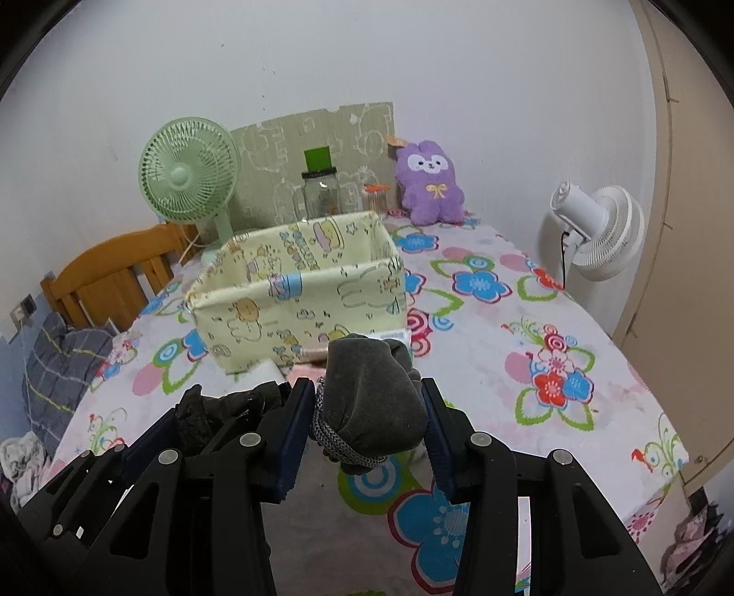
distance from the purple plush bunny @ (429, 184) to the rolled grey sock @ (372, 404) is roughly fifty-four centimetres
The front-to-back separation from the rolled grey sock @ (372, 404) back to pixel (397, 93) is forty-one centimetres.
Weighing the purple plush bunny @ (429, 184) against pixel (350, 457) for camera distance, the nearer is pixel (350, 457).
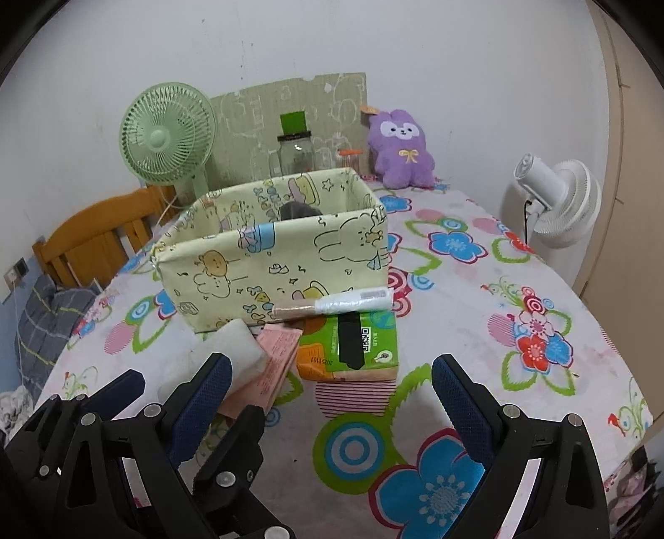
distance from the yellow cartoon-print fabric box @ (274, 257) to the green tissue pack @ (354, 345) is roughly nine centimetres
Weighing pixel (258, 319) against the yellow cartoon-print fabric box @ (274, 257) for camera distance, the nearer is the yellow cartoon-print fabric box @ (274, 257).
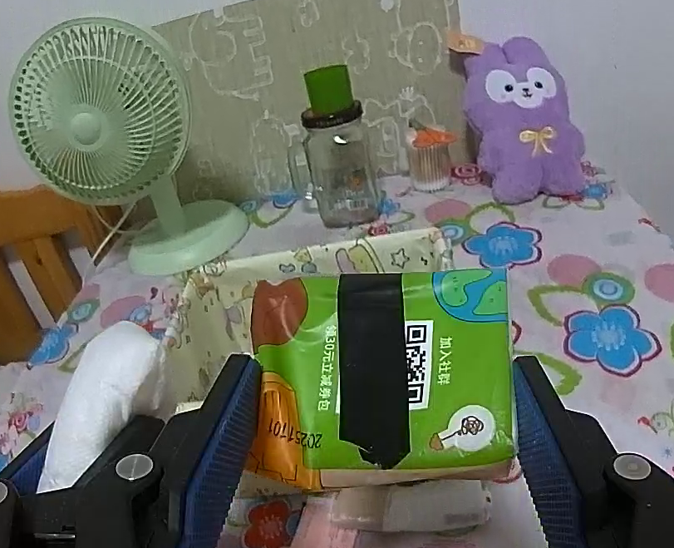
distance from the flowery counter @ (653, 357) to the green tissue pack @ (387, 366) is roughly thirty-one centimetres
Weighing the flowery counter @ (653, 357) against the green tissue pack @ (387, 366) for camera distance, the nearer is the green tissue pack.
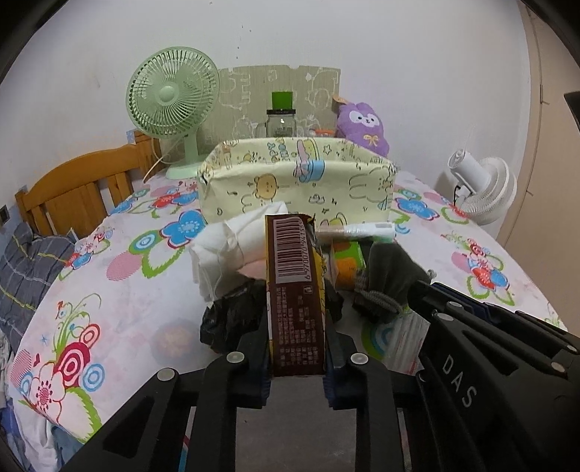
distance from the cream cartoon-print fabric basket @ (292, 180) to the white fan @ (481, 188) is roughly seventy-seven centimetres
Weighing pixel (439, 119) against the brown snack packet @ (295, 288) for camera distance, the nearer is the brown snack packet @ (295, 288).
